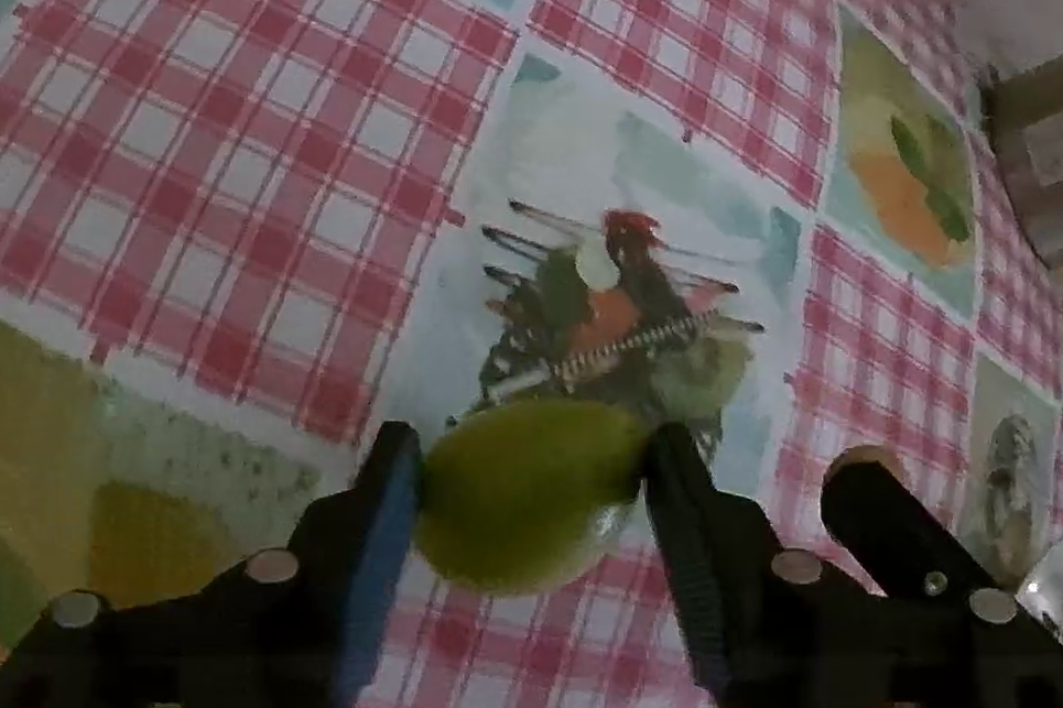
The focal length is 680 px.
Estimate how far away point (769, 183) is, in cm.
21.8
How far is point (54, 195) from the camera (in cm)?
12.4
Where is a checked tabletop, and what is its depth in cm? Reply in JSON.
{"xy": [206, 102], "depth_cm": 14.4}
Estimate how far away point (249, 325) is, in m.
0.14
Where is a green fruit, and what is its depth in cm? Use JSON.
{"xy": [528, 496], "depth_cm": 10.3}
